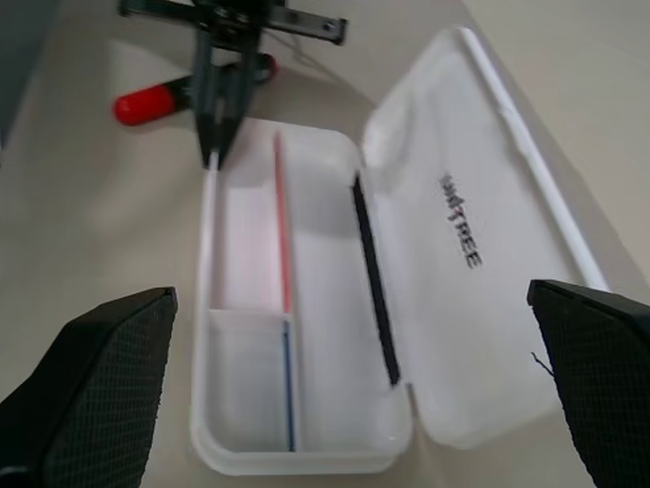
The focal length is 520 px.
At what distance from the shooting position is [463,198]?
0.752 ft

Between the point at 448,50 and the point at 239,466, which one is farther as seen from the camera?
the point at 448,50

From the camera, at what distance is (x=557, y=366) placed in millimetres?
93

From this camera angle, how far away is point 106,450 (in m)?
0.07

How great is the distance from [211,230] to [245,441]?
0.10 metres

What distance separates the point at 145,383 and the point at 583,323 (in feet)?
0.23

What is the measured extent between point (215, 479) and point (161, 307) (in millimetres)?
124

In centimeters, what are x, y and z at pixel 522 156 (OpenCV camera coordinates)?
(7.5, -3.3, 19.8)

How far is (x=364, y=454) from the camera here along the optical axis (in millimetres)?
209

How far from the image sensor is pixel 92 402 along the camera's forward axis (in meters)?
0.06

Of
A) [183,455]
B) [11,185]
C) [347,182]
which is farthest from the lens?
[347,182]

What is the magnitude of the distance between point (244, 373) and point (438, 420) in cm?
8.4

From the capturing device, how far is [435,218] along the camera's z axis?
246 mm

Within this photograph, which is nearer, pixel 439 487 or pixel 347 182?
pixel 439 487

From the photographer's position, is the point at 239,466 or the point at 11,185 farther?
the point at 11,185

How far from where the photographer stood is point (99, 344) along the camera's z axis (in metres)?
0.07

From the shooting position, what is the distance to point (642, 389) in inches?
2.69

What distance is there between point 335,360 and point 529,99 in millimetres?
319

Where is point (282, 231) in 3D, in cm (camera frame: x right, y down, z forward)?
(-2.2, -0.6, 26.9)

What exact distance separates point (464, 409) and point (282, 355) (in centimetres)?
7.8

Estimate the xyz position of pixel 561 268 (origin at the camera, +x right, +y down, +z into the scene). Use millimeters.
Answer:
(79, 8, 175)

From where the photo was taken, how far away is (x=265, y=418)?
20.7 centimetres

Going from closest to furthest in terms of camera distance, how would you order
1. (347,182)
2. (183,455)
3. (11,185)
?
(183,455)
(11,185)
(347,182)
